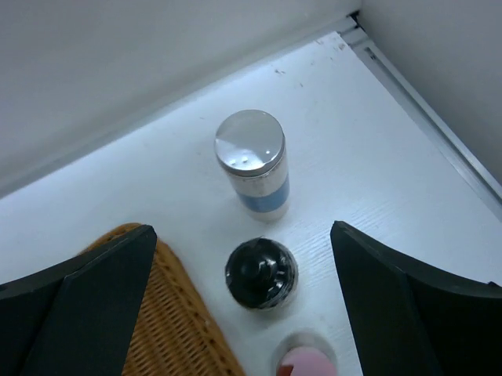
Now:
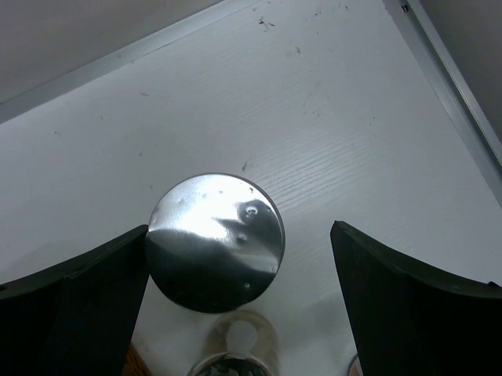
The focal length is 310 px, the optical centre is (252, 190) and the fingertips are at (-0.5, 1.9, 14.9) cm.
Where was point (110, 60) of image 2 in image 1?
[181, 101]
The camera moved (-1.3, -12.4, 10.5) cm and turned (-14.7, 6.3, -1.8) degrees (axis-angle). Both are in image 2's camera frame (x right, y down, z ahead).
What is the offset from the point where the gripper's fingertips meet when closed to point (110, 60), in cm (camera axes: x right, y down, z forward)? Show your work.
Match in image 1: (181, 101)
Lens distortion: small
With the camera's turn undone = (181, 101) rotated by (14.7, -6.3, 1.8) degrees = (137, -3)
Shift in y = -3 - 60 = -63 px
Pixels from centre = -3 - 190 = -193 px
Depth = (focal length * move down - pixels from centre * move ahead) / shift = (310 * (-12.4) - (-193) * 10.5) / (-63) = (-3844 - (-2026.5)) / (-63) = -1817.5 / (-63) = 28.8 cm
Right of the camera ~ -13.3 cm
Down from the camera ~ -12.2 cm
Offset = (right, down, depth) - fingertips = (-13.3, -12.2, 28.8) - (-0.5, 1.9, 14.9) = (-12.8, -14.1, 13.9) cm
If I closed now, would that point be between the fingertips? no
